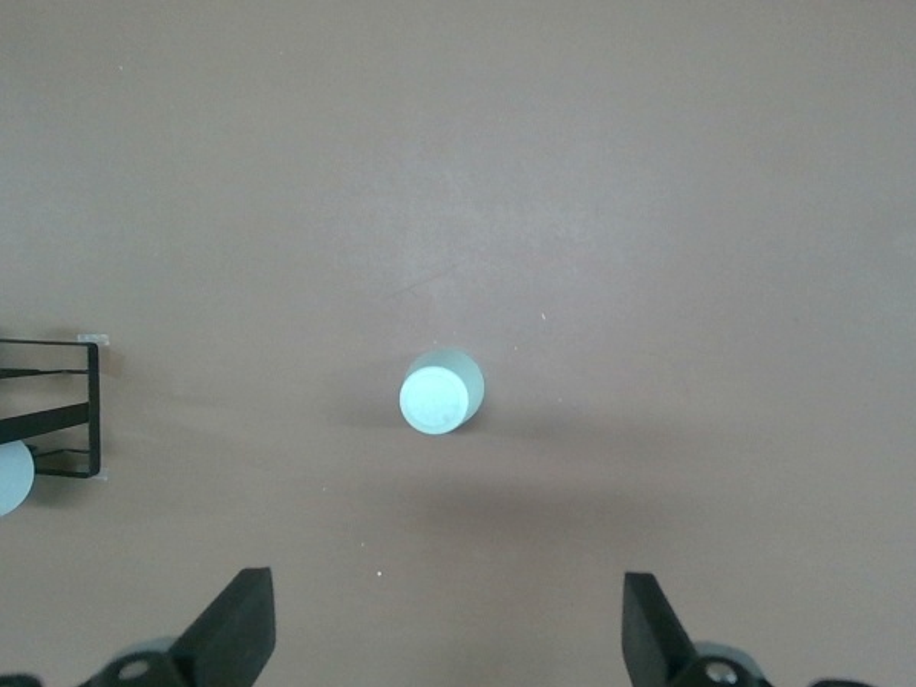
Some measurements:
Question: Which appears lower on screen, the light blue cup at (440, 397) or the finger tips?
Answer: The finger tips.

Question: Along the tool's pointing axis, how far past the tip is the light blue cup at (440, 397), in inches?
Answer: 12.7 in.

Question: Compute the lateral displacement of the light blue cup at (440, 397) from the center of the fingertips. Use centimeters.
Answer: Left by 3.0 cm.

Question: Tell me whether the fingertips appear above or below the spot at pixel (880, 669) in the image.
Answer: Above.

